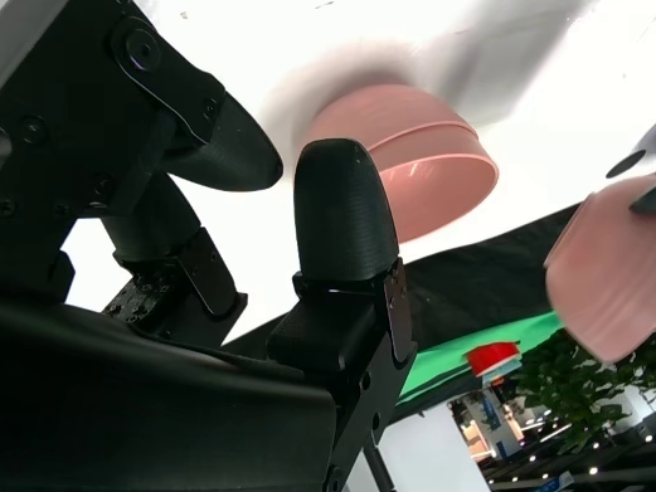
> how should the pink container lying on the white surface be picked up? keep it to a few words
grip it gently by the rim
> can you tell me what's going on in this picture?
a black robot hand is reaching over a white surface with pink containers nearby, and there's some greenery and lights in the background.
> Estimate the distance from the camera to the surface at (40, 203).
About 6.8 cm
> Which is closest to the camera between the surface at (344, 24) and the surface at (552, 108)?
The surface at (344, 24)
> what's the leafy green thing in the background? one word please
plant
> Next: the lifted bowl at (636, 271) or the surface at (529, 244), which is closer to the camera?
The lifted bowl at (636, 271)
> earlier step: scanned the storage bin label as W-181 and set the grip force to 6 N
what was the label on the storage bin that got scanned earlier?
the bin label was W-181.
